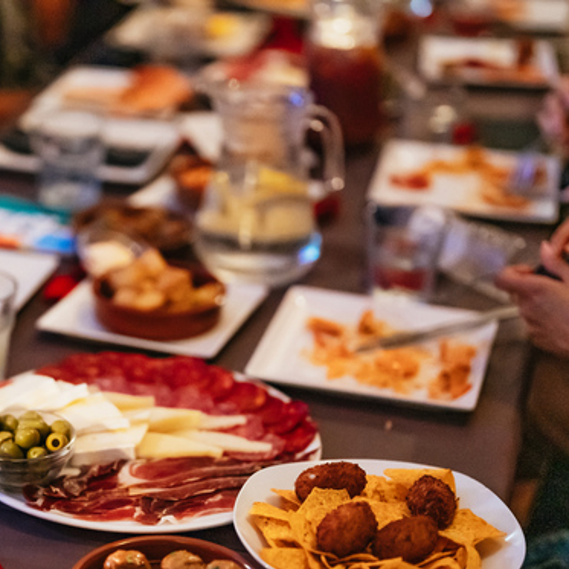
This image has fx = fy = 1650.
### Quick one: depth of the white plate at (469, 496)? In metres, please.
1.222

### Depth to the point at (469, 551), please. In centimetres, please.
113.6

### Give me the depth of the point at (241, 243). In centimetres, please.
165.4

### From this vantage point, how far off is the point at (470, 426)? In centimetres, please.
138.2

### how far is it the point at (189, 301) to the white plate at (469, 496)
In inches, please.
15.3

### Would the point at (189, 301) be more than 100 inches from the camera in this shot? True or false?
false

